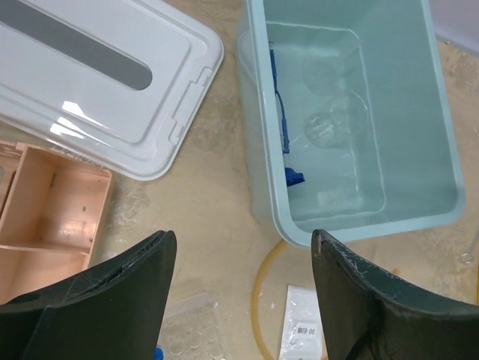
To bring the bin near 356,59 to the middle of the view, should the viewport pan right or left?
right
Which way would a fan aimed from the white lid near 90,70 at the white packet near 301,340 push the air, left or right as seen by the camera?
right
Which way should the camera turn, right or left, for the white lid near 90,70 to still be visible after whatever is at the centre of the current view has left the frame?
left
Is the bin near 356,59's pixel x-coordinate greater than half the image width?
yes
